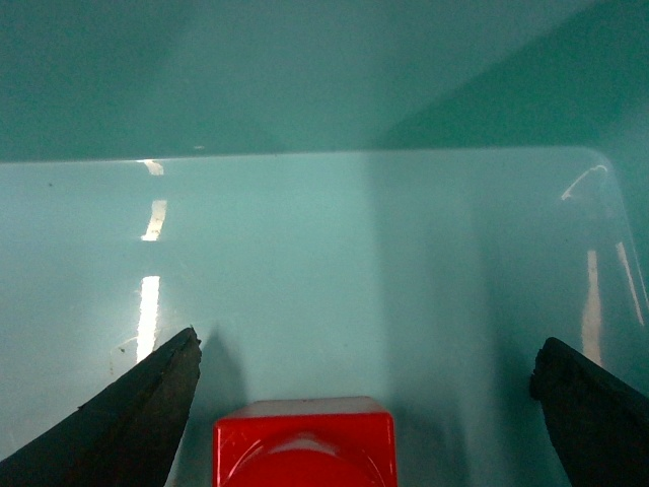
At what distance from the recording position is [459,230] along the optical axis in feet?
0.383

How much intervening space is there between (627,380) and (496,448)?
39 mm

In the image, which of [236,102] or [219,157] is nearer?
[236,102]

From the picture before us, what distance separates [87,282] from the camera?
0.370 ft

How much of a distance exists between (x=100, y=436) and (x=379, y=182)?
0.091 metres

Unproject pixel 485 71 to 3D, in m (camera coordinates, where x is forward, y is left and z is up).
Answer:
(0.096, -0.036, 0.043)

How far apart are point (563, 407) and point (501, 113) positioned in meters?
0.075

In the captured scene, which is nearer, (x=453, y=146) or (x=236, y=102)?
(x=236, y=102)

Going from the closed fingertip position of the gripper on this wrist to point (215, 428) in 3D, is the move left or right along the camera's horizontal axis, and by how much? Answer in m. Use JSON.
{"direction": "left", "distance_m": 0.032}

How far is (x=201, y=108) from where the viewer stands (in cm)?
10.3

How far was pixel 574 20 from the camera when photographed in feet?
0.275

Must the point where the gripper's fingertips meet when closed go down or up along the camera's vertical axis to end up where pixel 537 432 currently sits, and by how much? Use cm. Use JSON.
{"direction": "down", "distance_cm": 2.2}

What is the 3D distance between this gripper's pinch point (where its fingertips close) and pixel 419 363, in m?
0.016

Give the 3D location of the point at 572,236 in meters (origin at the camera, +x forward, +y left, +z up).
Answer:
(0.116, -0.069, 0.005)

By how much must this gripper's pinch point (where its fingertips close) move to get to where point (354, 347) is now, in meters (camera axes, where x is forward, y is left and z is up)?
(0.006, 0.003, -0.002)

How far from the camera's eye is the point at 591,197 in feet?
0.391

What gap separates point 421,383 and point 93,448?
0.073m

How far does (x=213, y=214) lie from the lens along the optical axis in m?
0.118

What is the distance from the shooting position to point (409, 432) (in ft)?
0.333

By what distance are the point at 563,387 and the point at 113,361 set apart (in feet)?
0.360

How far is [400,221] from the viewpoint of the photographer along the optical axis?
4.63 inches

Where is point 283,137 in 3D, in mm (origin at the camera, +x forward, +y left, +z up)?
(116, 14, 33)

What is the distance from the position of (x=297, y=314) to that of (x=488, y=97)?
0.247ft

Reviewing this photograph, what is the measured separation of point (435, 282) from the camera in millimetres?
113
